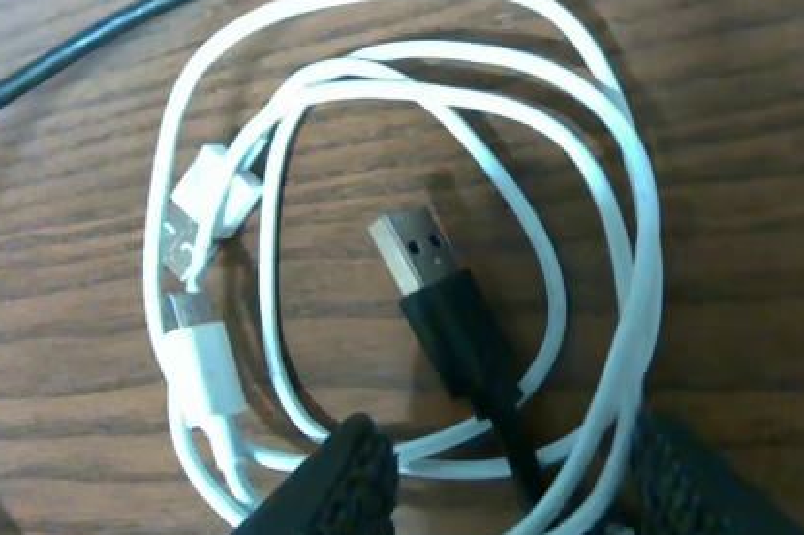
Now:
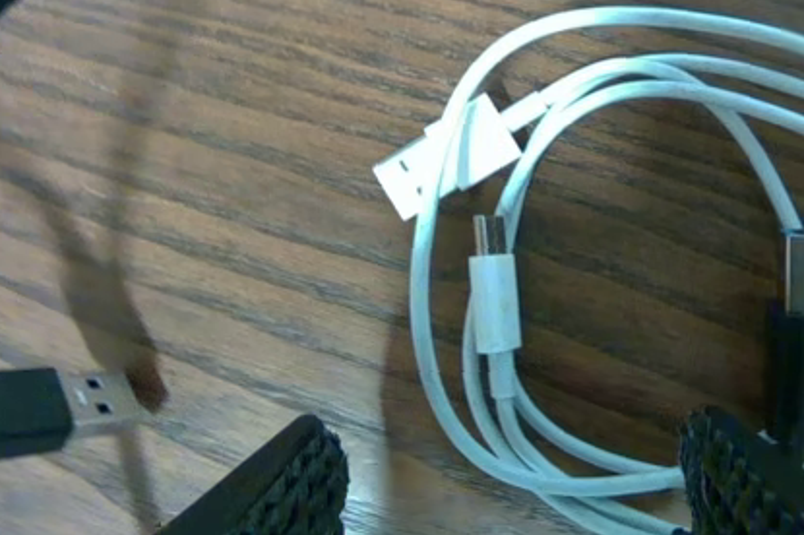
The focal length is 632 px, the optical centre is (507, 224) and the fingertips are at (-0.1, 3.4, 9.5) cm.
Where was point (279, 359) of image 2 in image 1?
[96, 500]
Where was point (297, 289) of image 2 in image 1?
[90, 433]
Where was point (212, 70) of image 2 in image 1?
out of view
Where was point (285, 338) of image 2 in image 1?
[95, 479]
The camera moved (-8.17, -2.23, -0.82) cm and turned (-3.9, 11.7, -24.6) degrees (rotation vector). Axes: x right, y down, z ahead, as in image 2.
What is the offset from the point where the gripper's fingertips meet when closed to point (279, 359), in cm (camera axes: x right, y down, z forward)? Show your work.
Match in image 1: (96, 500)
Lens distortion: small
With the camera's turn undone = (96, 500) rotated by (3.9, -11.7, 24.6) degrees = (-195, 242)
Parallax in x = -195 - 279 = -474 px
Pixels from centre = -195 - 507 = -702 px
Depth = (focal length * move right - pixels from centre * move ahead) / parallax = (632 * (-8.17) - (-702) * (-0.82)) / (-474) = (-5163.44 - 575.64) / (-474) = -5739.08 / (-474) = 12.1 cm
Right of the camera = (x - centre x) * depth / focal length = (279 - 507) * 12.1 / 632 = -4.4 cm
Down from the camera = (y - centre y) * depth / focal length = (359 - 224) * 12.1 / 632 = 2.6 cm
Offset = (right, down, depth) - fingertips = (-4.4, 2.6, 12.1) - (-0.1, 3.4, 9.5) = (-4.3, -0.8, 2.6) cm
Would the fingertips close on that exact spot? no
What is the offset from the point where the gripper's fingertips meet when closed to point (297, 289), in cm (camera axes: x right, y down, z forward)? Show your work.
Match in image 1: (90, 433)
Lens distortion: small
With the camera's turn undone = (90, 433) rotated by (3.9, -11.7, 24.6) degrees = (-171, 167)
Parallax in x = -171 - 297 = -468 px
Pixels from centre = -171 - 507 = -678 px
Depth = (focal length * move right - pixels from centre * move ahead) / parallax = (632 * (-8.17) - (-678) * (-0.82)) / (-468) = (-5163.44 - 555.96) / (-468) = -5719.4 / (-468) = 12.2 cm
Right of the camera = (x - centre x) * depth / focal length = (297 - 507) * 12.2 / 632 = -4.1 cm
Down from the camera = (y - centre y) * depth / focal length = (289 - 224) * 12.2 / 632 = 1.3 cm
Offset = (right, down, depth) - fingertips = (-4.1, 1.3, 12.2) - (-0.1, 3.4, 9.5) = (-4.0, -2.1, 2.7) cm
Would the fingertips close on that exact spot? no
